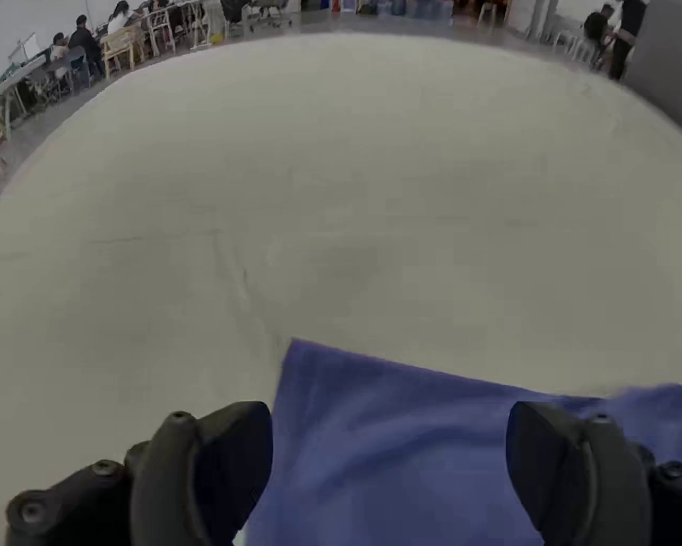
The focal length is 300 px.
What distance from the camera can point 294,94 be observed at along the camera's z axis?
434 millimetres

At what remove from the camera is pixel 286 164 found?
307 millimetres

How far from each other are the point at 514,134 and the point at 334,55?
47.4 cm

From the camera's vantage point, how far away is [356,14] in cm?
423.2

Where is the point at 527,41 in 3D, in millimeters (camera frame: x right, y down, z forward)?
(3214, -4269, 3669)

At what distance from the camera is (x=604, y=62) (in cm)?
263.3

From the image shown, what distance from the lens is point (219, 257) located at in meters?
0.236

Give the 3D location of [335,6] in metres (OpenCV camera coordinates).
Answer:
(-0.330, -5.093, 4.337)

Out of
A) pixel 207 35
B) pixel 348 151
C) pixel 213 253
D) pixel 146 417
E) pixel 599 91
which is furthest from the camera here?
pixel 207 35

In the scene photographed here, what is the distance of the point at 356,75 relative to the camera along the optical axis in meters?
0.483

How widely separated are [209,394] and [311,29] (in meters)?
4.728

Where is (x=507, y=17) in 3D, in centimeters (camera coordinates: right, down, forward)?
(329.7, -550.5, 421.1)

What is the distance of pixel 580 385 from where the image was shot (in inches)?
5.88

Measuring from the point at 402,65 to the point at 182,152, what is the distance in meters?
0.468

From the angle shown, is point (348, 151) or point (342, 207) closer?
point (342, 207)

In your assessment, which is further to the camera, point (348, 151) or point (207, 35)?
point (207, 35)

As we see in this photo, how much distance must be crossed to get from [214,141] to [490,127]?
1.229 feet

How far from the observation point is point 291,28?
136.01 inches

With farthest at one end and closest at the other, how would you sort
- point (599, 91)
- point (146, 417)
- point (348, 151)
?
point (599, 91), point (348, 151), point (146, 417)

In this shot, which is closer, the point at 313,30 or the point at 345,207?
the point at 345,207

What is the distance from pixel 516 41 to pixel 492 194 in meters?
5.753

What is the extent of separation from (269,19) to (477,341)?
5.384 meters

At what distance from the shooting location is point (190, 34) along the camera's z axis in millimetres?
3460
